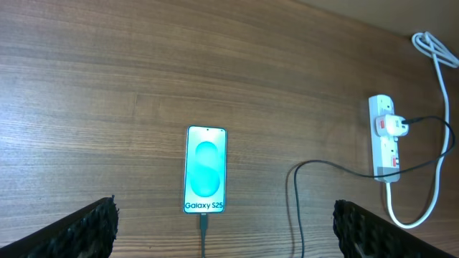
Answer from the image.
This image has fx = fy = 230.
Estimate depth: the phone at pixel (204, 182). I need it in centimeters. 39.4cm
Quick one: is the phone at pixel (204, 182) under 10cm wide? yes
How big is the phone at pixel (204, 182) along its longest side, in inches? 5.7in
